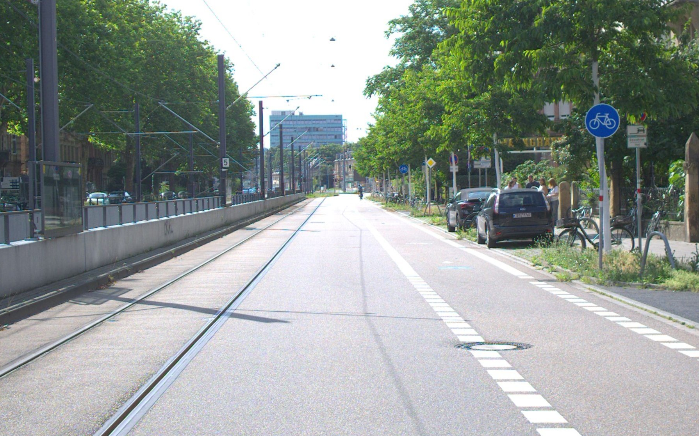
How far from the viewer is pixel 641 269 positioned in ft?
72.4

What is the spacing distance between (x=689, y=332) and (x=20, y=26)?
169 feet

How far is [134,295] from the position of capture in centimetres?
1971

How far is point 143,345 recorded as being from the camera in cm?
1321

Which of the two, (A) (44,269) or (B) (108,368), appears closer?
(B) (108,368)

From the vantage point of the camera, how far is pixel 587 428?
8.71 metres

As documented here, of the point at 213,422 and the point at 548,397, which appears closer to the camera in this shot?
the point at 213,422

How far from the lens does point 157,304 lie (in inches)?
716

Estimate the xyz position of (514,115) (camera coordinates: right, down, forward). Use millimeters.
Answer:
(5012, -3109, 40794)

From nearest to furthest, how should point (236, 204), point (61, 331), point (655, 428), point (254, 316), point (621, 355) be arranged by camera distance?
point (655, 428) < point (621, 355) < point (61, 331) < point (254, 316) < point (236, 204)

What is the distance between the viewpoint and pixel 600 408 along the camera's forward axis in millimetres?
9562

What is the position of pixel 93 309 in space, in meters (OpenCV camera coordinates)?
(-3.38, 1.20, 17.62)

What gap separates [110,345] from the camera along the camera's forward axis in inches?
517

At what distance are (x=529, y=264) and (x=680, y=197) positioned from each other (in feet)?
32.2

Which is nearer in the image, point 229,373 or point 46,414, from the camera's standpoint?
point 46,414

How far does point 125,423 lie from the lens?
355 inches

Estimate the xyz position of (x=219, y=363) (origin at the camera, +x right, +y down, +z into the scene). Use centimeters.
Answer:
(-115, 129, 1191)

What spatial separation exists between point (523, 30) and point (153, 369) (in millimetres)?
14596

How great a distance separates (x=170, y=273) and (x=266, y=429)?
16260 mm

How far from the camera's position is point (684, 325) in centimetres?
1545

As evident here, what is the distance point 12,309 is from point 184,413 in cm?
737

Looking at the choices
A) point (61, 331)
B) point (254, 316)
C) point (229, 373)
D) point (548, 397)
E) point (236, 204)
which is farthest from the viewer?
point (236, 204)

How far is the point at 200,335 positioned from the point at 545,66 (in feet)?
46.7
